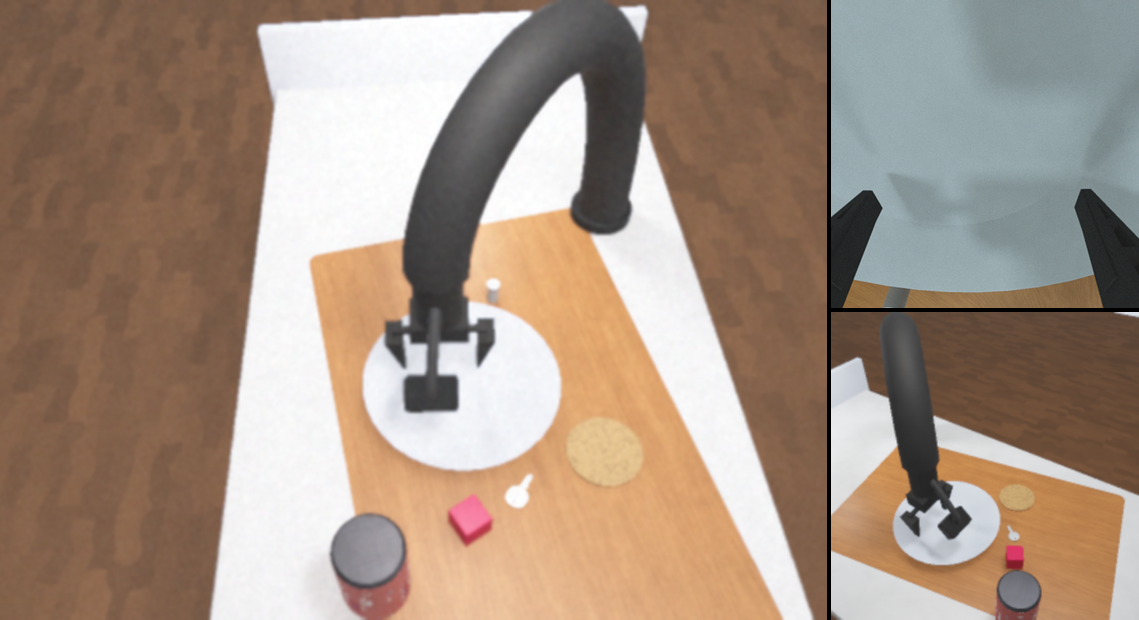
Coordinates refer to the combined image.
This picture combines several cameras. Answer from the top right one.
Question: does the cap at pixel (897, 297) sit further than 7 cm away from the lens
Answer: yes

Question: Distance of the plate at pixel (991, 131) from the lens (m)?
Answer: 0.084 m

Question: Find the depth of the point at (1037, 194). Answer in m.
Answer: 0.107 m

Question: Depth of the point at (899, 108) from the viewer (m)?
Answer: 0.080 m

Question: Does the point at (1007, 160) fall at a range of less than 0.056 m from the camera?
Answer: no

